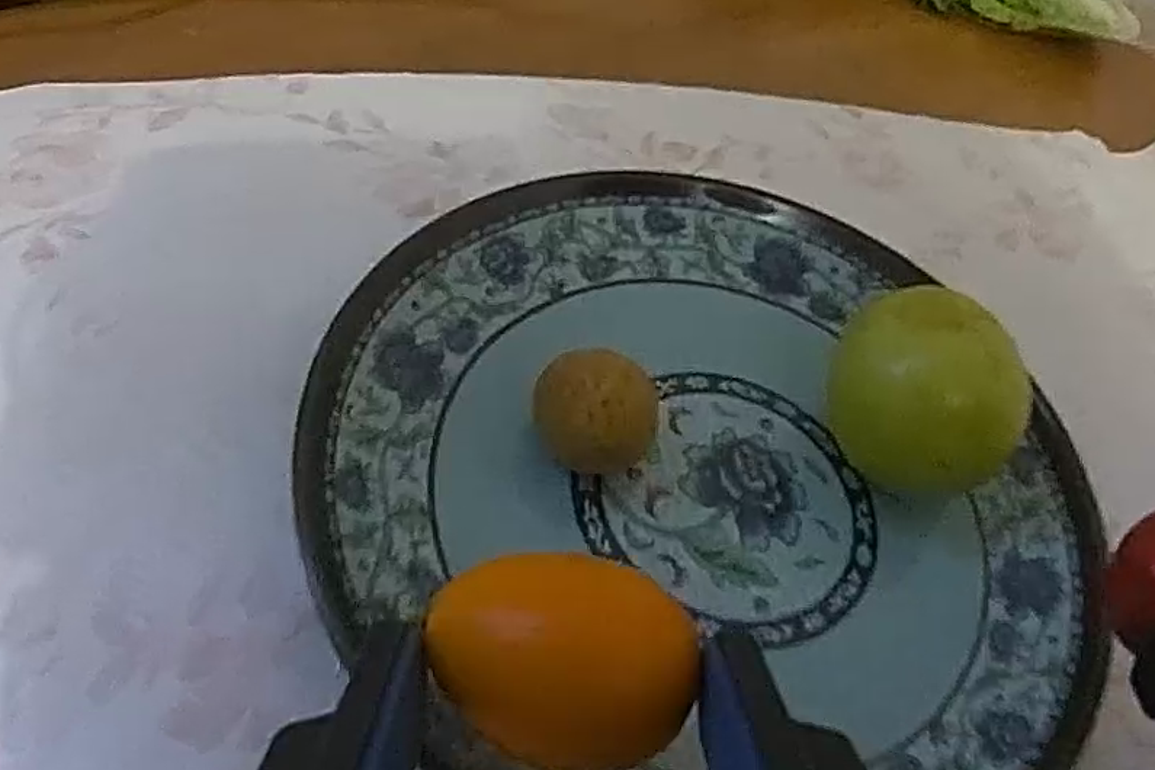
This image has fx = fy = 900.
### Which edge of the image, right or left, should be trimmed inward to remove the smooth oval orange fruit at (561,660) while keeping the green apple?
left

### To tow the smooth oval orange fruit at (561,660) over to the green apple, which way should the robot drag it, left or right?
right

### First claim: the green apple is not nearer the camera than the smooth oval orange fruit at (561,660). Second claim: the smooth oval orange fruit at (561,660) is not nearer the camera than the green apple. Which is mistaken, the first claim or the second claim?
the second claim

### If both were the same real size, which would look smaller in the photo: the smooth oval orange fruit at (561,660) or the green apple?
the green apple

